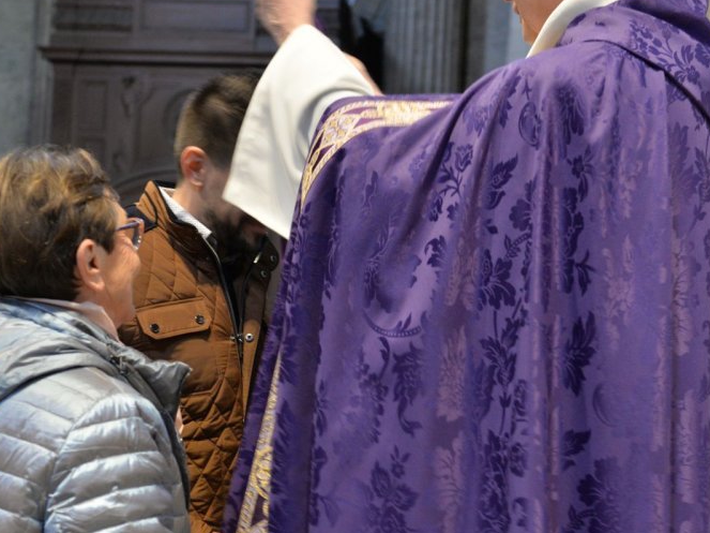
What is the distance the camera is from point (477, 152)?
70.1 inches

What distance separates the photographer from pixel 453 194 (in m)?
1.79

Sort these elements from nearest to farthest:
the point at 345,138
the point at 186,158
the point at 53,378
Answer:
the point at 53,378, the point at 345,138, the point at 186,158

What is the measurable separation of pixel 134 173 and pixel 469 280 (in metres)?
11.5

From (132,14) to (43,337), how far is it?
11940 millimetres

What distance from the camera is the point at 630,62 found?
1.78 meters

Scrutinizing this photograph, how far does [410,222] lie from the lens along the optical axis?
6.00ft

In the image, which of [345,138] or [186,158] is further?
[186,158]

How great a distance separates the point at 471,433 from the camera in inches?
69.1

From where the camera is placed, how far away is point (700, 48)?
1.87 metres

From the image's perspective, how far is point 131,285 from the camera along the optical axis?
1.81 metres

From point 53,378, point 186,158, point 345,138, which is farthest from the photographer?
point 186,158

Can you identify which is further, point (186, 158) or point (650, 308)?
point (186, 158)

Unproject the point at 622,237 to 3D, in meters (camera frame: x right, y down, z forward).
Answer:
(0.34, -0.04, 1.72)

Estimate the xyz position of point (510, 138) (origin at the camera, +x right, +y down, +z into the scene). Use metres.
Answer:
(0.20, -0.17, 1.77)

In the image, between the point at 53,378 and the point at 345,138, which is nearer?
the point at 53,378

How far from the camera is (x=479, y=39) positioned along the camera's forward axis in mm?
14625

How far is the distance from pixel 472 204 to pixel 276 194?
1.40 ft

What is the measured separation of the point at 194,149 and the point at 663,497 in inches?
40.0

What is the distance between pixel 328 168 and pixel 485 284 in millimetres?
301

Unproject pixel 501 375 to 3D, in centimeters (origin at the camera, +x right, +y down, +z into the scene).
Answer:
(19, 14, 173)

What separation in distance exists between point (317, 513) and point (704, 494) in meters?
0.51

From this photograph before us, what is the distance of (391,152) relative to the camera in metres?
1.88
